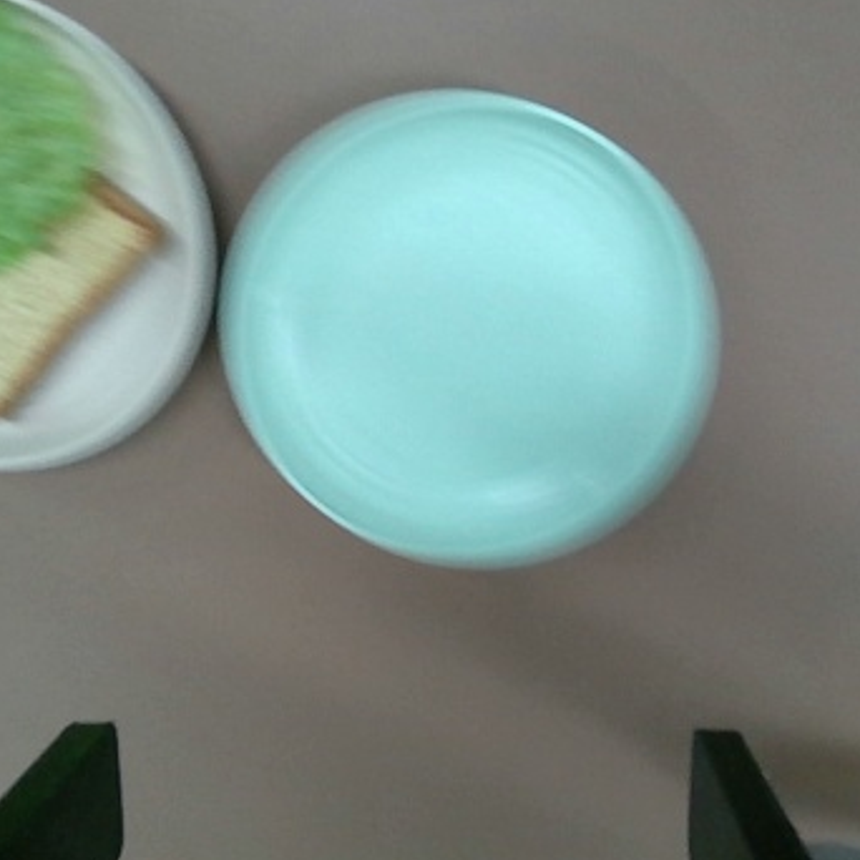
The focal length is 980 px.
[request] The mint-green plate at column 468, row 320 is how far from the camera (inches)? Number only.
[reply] 16.5
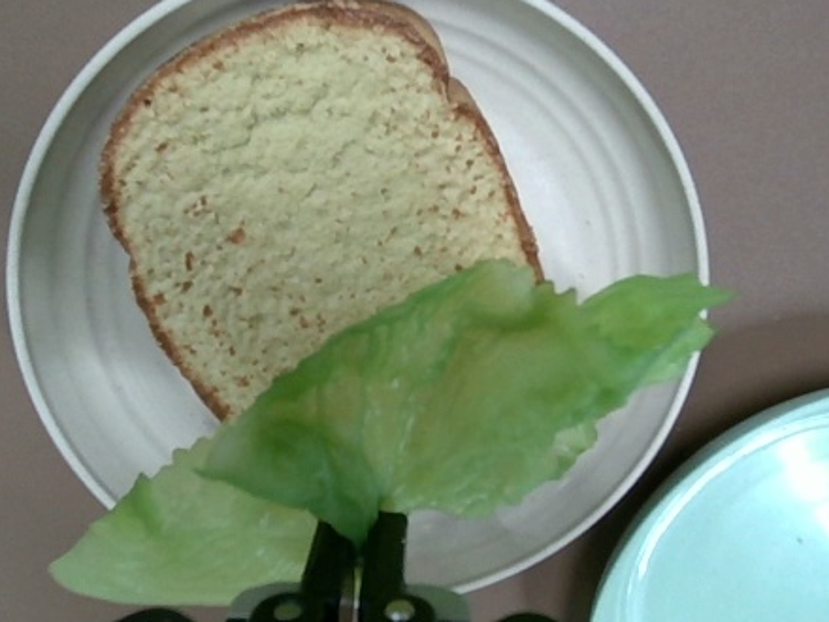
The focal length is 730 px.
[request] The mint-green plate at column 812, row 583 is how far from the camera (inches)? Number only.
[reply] 10.8
